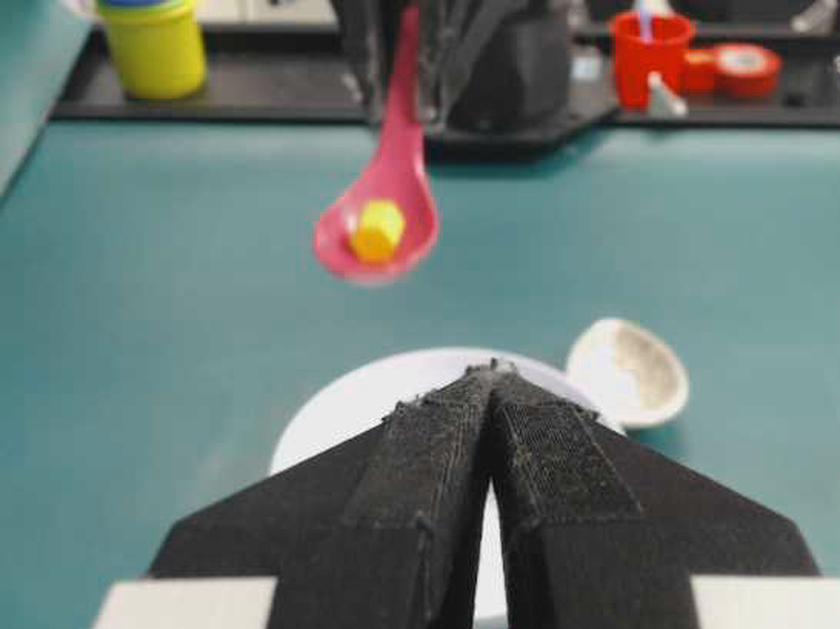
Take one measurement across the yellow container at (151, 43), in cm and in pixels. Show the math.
Actual size ≈ 7.6 cm
Opposite edges: (110, 49), (203, 49)
Size in the image = 203 − 110 = 93 px
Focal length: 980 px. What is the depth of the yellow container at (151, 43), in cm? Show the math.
Depth = focal length × actual size / size in the image = 980 × 7.6 / 93 = 80.1 cm
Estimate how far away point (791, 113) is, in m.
0.81
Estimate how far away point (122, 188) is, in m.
0.71
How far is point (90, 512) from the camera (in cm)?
47.9
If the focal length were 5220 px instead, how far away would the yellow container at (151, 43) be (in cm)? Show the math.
Depth = focal length × actual size / size in the image = 5220 × 7.6 / 93 = 426.6 cm
